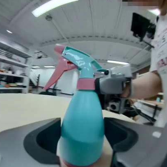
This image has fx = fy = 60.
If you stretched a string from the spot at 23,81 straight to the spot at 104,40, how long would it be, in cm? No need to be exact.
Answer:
364 cm
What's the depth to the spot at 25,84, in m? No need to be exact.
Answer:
1.95 m
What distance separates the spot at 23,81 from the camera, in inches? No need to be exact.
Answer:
78 in
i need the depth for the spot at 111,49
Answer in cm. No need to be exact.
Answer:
278 cm
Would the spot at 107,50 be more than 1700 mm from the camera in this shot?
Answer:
yes
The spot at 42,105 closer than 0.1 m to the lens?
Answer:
no
